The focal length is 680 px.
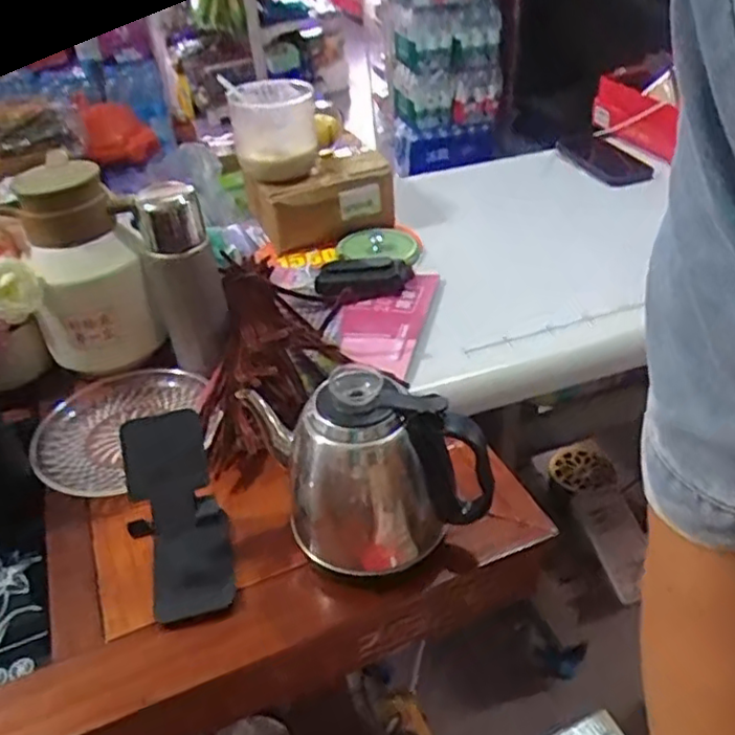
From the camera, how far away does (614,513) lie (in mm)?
1346

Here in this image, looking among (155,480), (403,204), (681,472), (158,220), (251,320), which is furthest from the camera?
(403,204)

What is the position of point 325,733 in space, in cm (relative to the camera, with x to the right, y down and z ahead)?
(-5.0, 43.5, 81.4)

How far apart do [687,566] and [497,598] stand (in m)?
0.311

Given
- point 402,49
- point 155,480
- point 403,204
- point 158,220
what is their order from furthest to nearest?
point 402,49 → point 403,204 → point 158,220 → point 155,480

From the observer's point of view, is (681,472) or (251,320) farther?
(251,320)

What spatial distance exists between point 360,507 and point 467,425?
116mm

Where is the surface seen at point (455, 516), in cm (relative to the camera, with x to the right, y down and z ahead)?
(7.3, 12.2, 56.2)

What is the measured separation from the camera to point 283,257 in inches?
34.47

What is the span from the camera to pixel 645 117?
3.420 feet

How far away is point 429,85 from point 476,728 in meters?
2.070

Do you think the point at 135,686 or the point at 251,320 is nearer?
the point at 135,686

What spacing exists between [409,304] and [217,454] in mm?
273

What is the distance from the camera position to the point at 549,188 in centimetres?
106.4

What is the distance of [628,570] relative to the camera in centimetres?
126.4

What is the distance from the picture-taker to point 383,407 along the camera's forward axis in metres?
0.502

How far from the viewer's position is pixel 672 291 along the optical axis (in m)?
0.303

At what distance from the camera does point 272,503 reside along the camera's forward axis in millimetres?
628

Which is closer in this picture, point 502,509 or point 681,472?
point 681,472

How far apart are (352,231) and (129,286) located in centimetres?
31.3

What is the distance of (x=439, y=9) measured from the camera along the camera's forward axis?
220.8 centimetres

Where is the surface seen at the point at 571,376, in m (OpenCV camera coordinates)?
(0.215, 0.009, 0.722)

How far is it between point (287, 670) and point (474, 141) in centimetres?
230.2
